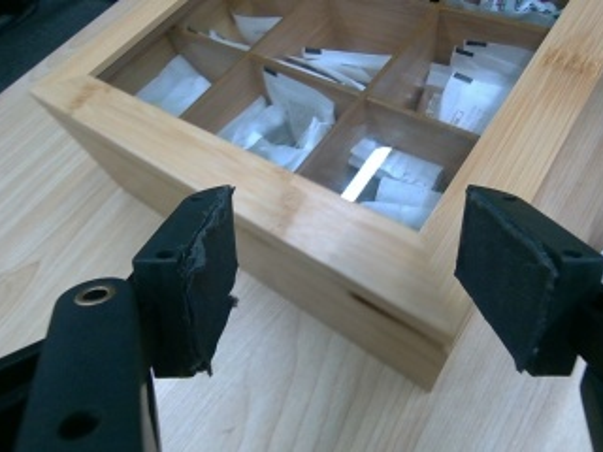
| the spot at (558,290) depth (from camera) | 7cm |
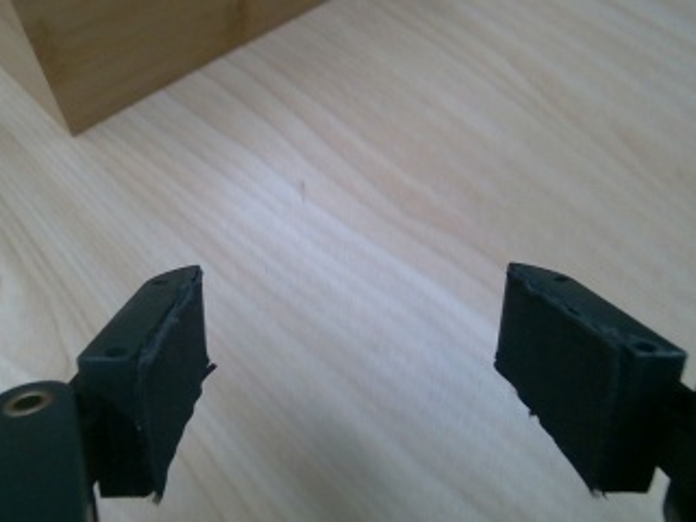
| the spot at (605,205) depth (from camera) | 20cm |
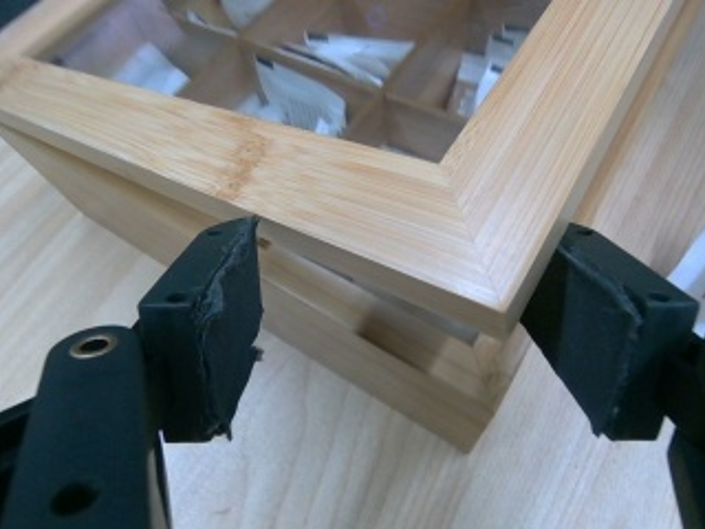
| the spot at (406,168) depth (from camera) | 10cm |
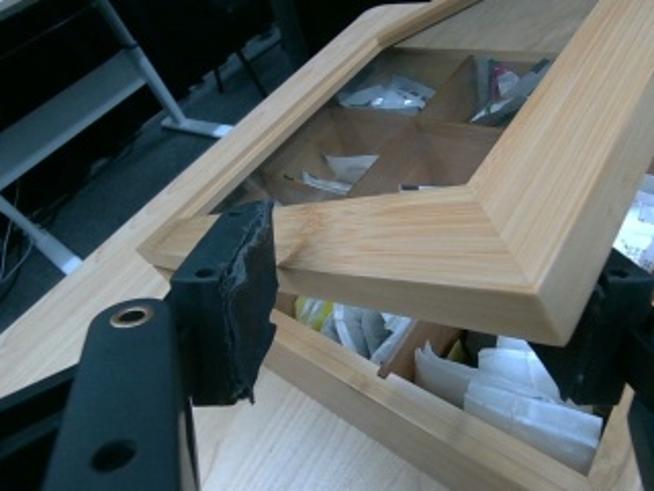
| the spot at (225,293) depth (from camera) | 8cm |
